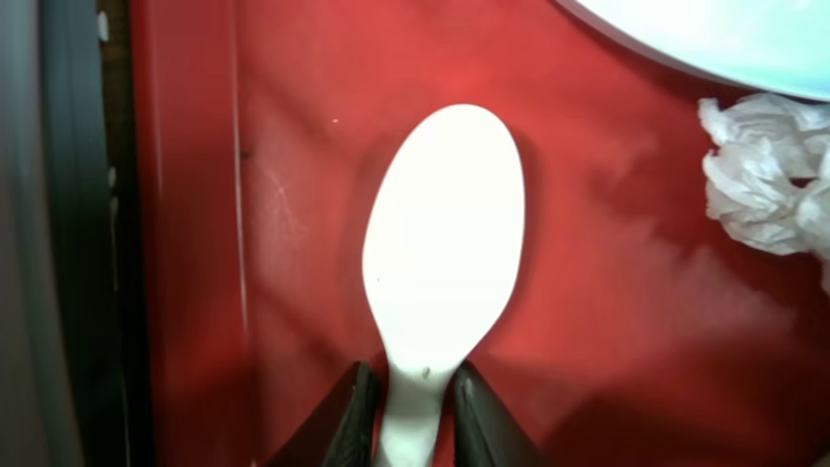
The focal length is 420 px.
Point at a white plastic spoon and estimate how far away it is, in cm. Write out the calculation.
Location: (445, 234)
Endpoints: (363, 277), (508, 297)
Apparent size = sqrt((508 - 363)^2 + (297 - 277)^2) = 146 px
Actual size ≈ 3.1 cm
Distance from the camera = focal length * actual size / apparent size = 420 * 3.1 / 146 = 8.9 cm
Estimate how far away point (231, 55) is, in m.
0.099
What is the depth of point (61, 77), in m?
0.075
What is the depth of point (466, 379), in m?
0.083
